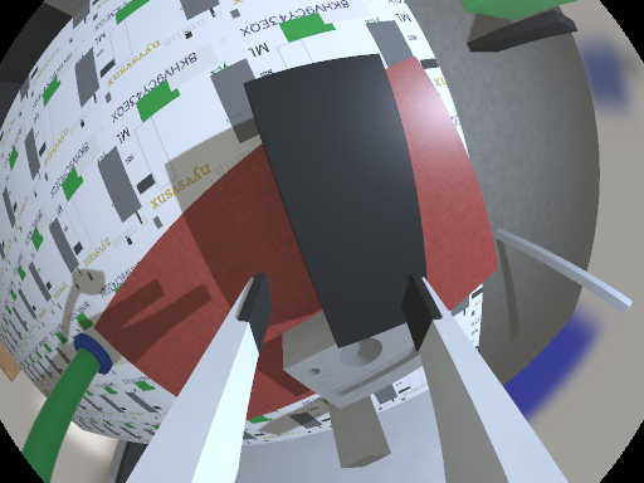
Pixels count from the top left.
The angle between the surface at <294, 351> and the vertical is 0°.
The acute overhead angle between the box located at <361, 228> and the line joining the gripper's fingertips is 73°.
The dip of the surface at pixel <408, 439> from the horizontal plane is 90°.
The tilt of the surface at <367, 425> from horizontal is 90°.
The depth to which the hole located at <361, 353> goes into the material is 2 cm.
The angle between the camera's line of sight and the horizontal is 68°.
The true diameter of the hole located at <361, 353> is 5 cm.
